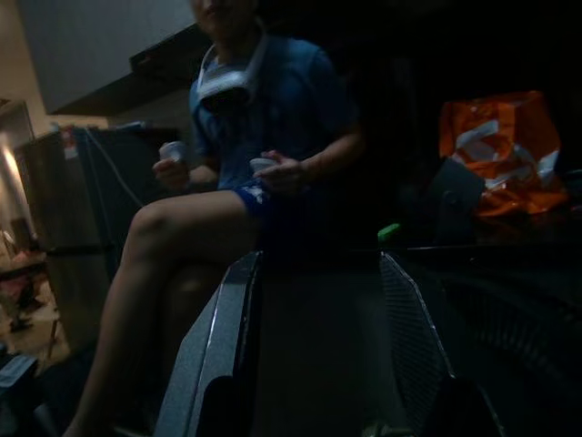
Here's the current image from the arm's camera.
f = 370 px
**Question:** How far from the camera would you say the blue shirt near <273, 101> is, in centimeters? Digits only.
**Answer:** 97.5

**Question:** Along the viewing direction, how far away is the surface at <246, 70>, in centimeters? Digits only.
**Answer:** 95.5

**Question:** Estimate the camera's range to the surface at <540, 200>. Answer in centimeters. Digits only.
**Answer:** 86.4

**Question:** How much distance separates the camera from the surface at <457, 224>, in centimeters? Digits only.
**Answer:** 72.1

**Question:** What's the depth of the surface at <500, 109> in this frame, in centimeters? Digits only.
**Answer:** 90.9

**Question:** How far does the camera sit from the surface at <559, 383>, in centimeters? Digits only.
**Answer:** 35.1

